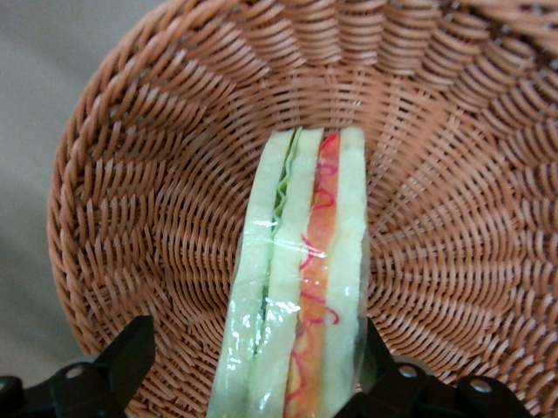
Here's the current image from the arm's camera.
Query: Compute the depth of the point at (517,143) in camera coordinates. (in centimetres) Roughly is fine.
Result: Estimated at 16 cm.
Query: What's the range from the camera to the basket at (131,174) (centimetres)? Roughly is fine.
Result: 18 cm.
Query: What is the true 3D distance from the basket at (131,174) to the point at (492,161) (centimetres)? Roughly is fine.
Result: That's roughly 19 cm.
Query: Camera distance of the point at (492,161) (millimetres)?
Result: About 169 mm from the camera.
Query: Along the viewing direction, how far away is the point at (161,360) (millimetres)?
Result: Roughly 217 mm from the viewpoint.
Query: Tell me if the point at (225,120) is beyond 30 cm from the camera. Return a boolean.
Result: False
